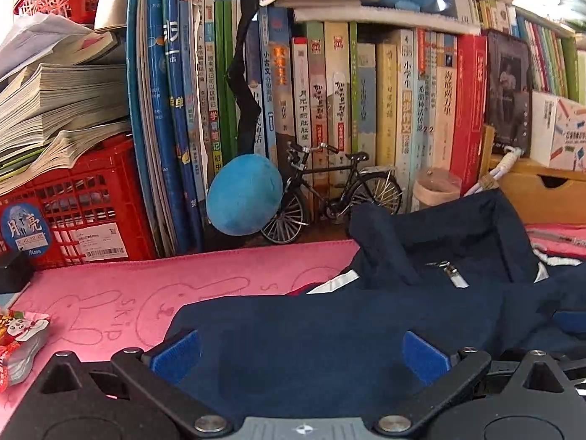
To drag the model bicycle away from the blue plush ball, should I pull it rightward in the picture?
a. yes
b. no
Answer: a
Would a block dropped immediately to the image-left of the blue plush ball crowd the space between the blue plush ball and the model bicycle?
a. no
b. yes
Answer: a
